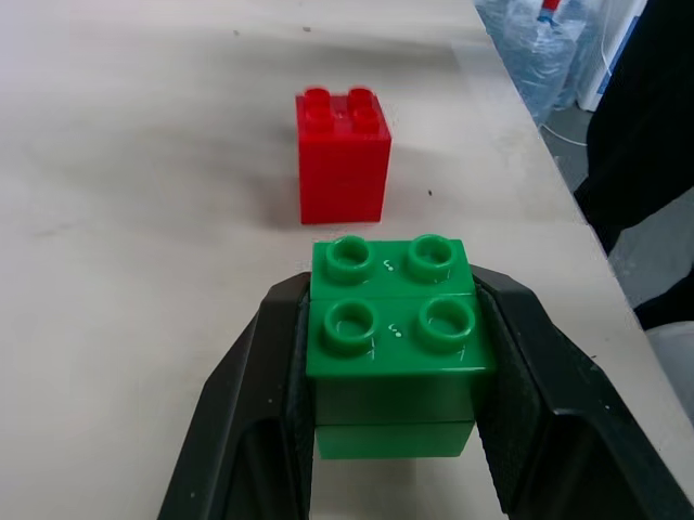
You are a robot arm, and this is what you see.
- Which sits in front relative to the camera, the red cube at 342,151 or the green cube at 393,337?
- The green cube.
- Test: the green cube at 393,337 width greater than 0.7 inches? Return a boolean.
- True
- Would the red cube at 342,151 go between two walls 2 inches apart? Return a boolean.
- True
